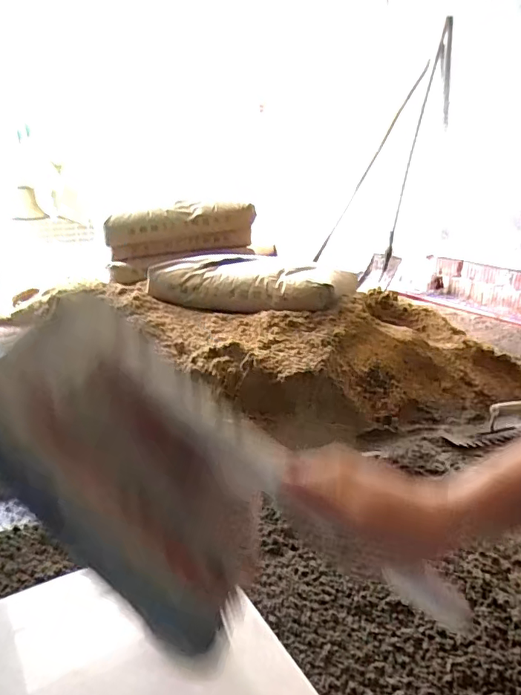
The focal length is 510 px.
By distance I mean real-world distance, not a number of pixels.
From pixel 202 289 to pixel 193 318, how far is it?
13.1 centimetres

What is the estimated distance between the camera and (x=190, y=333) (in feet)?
4.928

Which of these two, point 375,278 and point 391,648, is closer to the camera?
point 391,648

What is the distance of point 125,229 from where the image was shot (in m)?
2.059

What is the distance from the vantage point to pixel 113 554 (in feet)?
0.895

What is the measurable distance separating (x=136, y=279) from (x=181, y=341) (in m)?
0.655

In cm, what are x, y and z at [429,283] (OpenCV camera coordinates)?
(92.8, -35.3, 280.4)

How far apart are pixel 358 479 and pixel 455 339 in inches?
53.09

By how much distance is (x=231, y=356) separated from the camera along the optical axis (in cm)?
133.5

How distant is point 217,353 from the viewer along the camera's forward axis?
4.481 feet

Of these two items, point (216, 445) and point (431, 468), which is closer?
point (216, 445)

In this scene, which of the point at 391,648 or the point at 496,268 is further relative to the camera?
the point at 496,268

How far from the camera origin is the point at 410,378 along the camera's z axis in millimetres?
1452

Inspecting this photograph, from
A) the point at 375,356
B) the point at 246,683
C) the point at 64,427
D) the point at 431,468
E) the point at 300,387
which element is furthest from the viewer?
the point at 375,356

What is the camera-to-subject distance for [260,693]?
0.564 metres

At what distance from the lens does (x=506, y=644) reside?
617mm

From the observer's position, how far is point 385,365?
1.435m

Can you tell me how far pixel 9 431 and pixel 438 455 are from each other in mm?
1136

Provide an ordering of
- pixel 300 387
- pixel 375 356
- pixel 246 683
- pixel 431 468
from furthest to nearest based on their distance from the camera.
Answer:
pixel 375 356 > pixel 300 387 > pixel 431 468 > pixel 246 683

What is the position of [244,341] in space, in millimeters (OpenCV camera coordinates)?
(-44, -15, 1407)

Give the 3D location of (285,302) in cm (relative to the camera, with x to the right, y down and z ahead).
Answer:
(7.6, -13.7, 155.1)

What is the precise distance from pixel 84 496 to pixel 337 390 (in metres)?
1.043

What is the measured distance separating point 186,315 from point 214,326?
0.132 m
